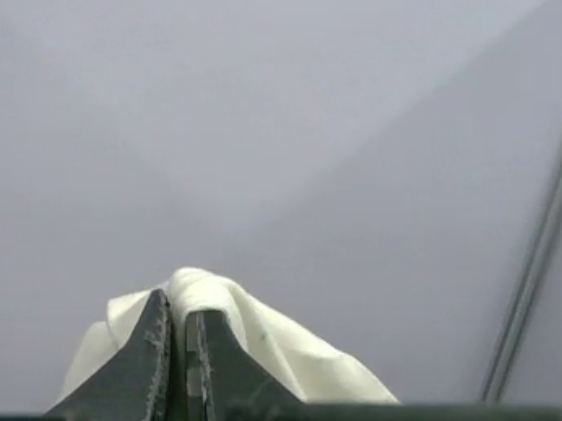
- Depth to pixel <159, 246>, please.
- It's 34.7 inches away.
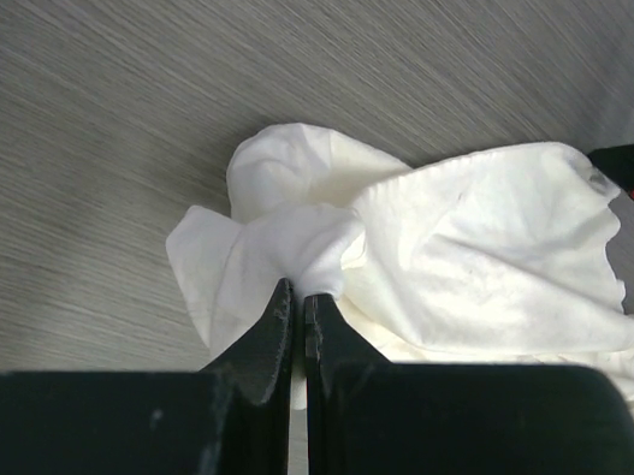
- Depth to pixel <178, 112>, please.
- It's 11.1 inches away.
